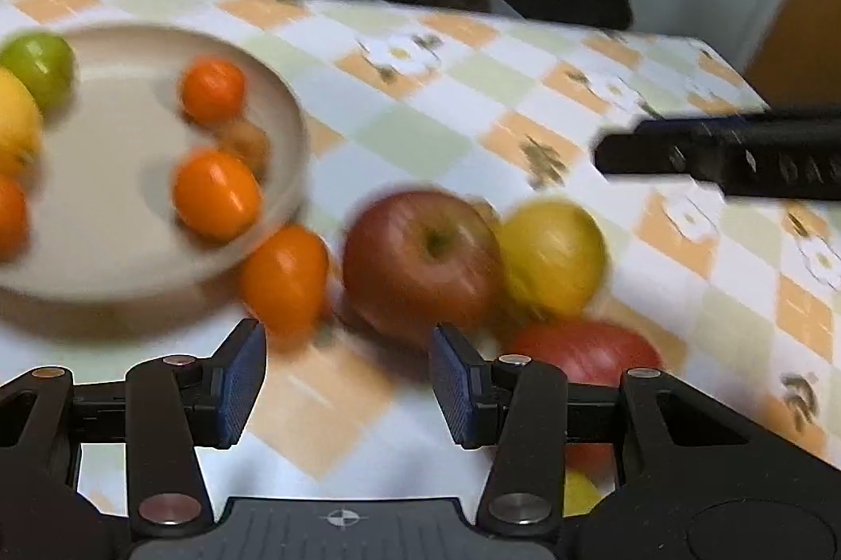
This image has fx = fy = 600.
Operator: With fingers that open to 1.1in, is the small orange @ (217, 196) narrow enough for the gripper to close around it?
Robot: no
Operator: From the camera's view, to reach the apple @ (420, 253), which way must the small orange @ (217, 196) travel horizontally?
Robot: right
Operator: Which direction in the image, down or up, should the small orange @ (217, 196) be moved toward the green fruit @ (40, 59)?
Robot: up
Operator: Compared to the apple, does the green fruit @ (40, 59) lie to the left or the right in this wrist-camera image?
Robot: left
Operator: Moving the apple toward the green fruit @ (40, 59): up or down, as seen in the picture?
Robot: up
